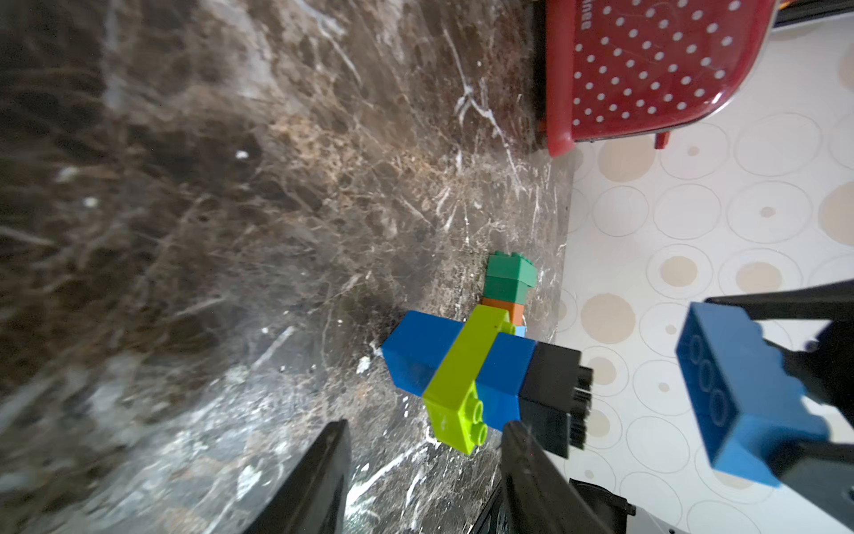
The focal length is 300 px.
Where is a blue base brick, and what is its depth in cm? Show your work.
Location: (416, 347)
Edges: (394, 383), (435, 316)
Size in the image = sqrt((435 - 394)^2 + (383 - 316)^2) = 79 px
Physical size: about 4.4 cm
Depth = focal length * physical size / size in the image = 300 * 4.4 / 79 = 16.7 cm
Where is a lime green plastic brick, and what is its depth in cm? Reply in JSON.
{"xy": [455, 406], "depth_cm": 12.8}
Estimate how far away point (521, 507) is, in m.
0.08
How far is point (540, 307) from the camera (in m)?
0.51
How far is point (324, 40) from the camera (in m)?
0.12
